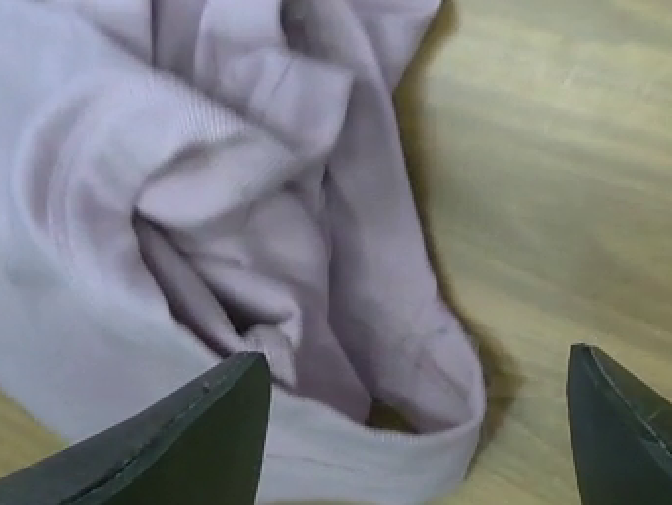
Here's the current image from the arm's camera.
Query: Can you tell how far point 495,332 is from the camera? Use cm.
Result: 26.1 cm
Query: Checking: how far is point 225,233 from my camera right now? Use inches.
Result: 9.7 in
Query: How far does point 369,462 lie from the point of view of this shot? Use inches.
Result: 10.0 in
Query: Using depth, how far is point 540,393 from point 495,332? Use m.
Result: 0.026 m
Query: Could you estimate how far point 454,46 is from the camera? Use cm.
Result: 26.1 cm
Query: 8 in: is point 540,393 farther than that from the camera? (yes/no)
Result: Yes
